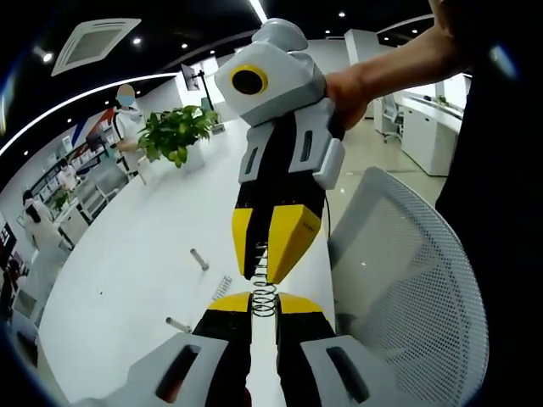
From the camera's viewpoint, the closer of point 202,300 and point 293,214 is point 293,214.
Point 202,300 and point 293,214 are 28 cm apart.
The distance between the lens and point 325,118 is 10 cm.
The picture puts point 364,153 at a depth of 224 cm.
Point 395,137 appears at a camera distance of 254 cm.
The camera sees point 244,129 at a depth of 121 cm.
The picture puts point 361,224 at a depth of 27 cm.
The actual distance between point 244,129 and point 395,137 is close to 302 cm.
